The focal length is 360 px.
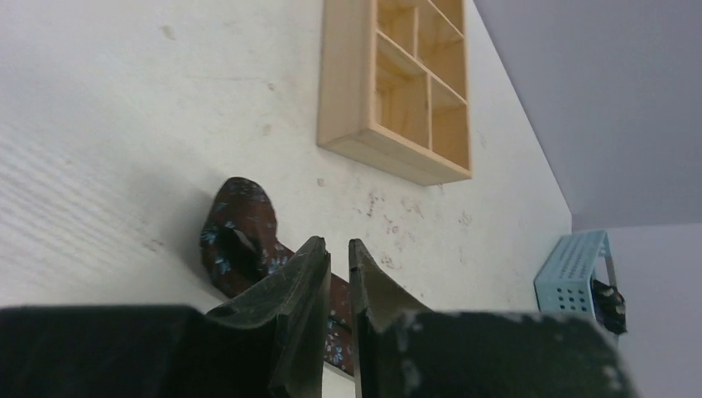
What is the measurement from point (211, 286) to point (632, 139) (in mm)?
800

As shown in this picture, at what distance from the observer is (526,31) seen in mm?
585

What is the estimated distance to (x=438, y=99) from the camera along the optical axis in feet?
1.148

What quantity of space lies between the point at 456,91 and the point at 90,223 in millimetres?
336

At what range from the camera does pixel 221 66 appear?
0.739ft

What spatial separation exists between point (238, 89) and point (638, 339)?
906 mm

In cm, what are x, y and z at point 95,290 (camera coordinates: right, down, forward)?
(-11.7, 4.0, 16.4)

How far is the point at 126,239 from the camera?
0.576 ft

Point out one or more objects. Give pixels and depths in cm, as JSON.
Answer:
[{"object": "tray", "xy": [389, 158], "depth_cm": 30.2}, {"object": "basket", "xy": [572, 278], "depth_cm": 58.3}]

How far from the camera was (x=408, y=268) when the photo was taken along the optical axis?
34.8 centimetres

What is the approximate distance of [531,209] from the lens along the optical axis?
0.661m

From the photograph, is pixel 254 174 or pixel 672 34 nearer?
pixel 254 174

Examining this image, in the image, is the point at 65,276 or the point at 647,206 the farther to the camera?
the point at 647,206

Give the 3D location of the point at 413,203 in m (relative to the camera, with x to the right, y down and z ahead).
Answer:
(0.066, 0.000, 0.368)

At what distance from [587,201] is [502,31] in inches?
19.44

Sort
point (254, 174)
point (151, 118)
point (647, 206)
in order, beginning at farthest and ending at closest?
point (647, 206) → point (254, 174) → point (151, 118)

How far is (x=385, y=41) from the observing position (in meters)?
0.271

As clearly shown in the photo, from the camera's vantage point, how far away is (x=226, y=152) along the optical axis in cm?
22.1
